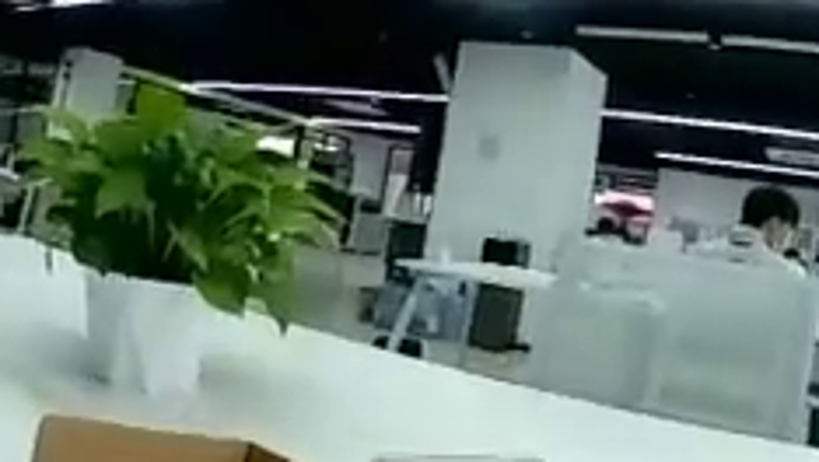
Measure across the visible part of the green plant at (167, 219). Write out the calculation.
Actual size: about 18.9 cm
Edges: (139, 278), (215, 120)
Apparent size = sqrt((215 - 139)^2 + (278 - 120)^2) = 175 px
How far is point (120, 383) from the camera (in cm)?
74.7
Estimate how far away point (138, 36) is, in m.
5.02
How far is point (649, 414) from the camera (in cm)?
107.7
